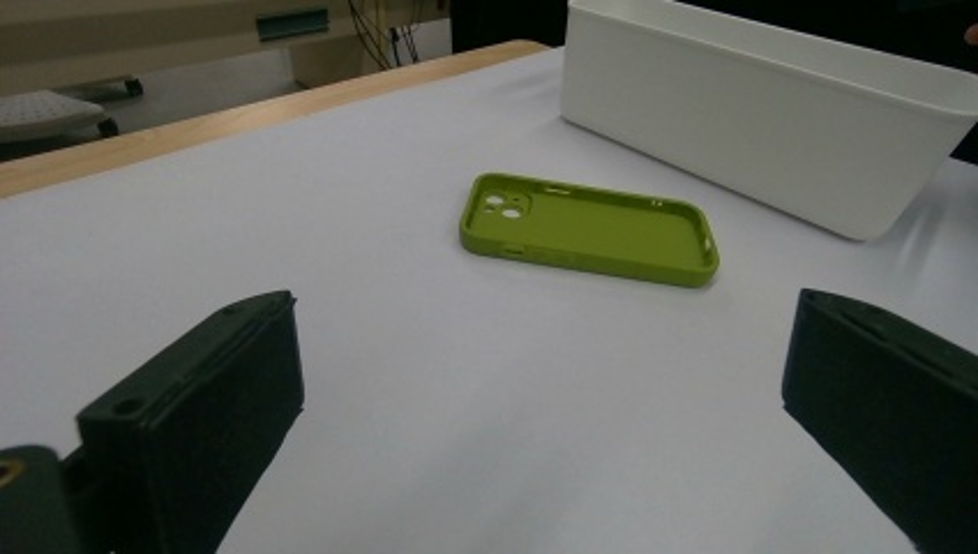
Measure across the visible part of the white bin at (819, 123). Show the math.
Real size ≈ 25.5 cm
Opposite edges: (566, 71), (940, 162)
Size in the image = √((940 - 566)² + (162 - 71)²) = 385 px
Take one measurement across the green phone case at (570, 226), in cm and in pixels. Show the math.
Real size ≈ 15.3 cm
Opposite edges: (466, 210), (715, 249)
Size in the image = √((715 - 466)² + (249 - 210)²) = 252 px
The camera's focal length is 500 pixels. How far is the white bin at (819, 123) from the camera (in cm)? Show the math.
Depth = focal length × real size / size in the image = 500 × 25.5 / 385 = 33.1 cm
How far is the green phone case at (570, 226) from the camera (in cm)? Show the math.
Depth = focal length × real size / size in the image = 500 × 15.3 / 252 = 30.4 cm
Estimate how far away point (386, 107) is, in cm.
44.2
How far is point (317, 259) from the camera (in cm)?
28.1
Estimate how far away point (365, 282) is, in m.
0.27
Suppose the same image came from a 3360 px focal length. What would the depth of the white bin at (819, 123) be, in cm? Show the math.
Depth = focal length × real size / size in the image = 3360 × 25.5 / 385 = 222.5 cm
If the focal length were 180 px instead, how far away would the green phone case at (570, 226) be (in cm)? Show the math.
Depth = focal length × real size / size in the image = 180 × 15.3 / 252 = 10.9 cm
